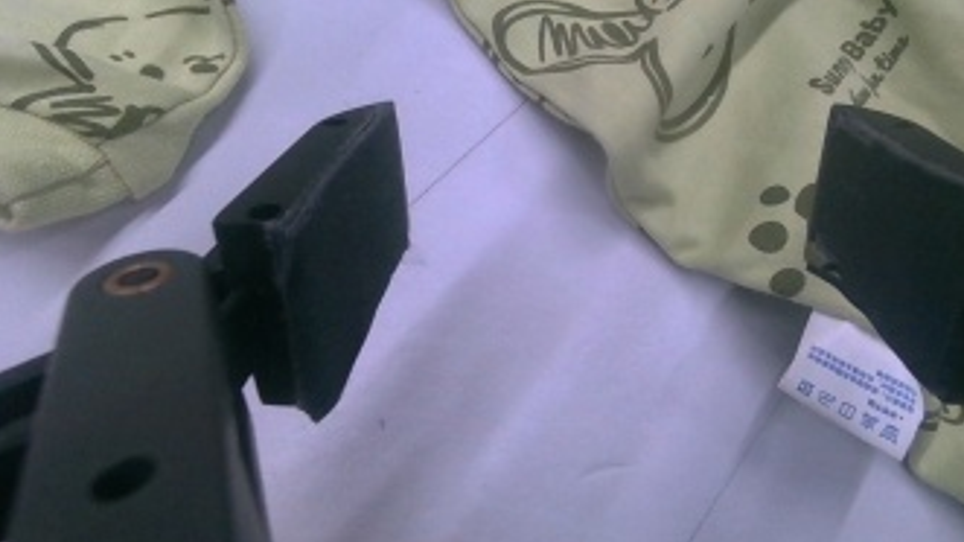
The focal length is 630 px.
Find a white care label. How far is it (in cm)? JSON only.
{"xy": [857, 386], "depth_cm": 13.2}
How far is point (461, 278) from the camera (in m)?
0.143
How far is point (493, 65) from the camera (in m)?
0.167
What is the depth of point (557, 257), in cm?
14.8
